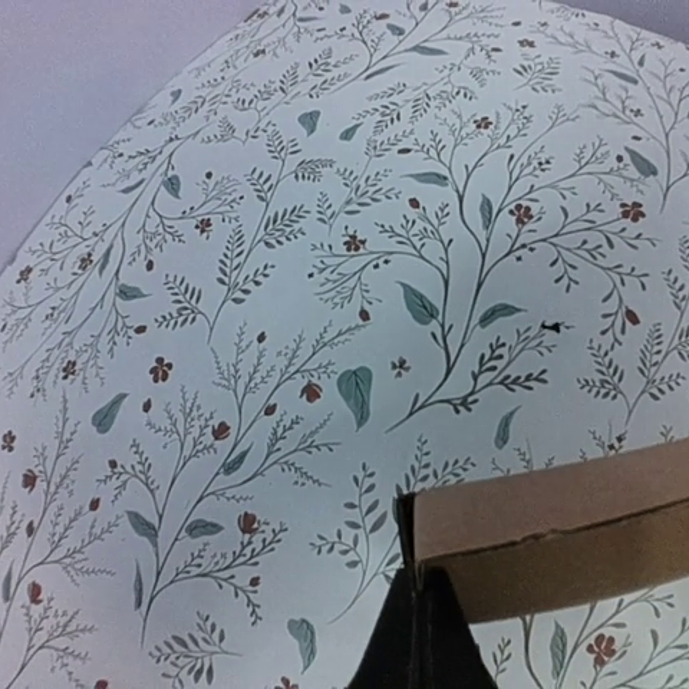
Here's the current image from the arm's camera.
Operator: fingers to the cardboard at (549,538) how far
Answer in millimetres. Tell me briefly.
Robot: About 28 millimeters straight-line.
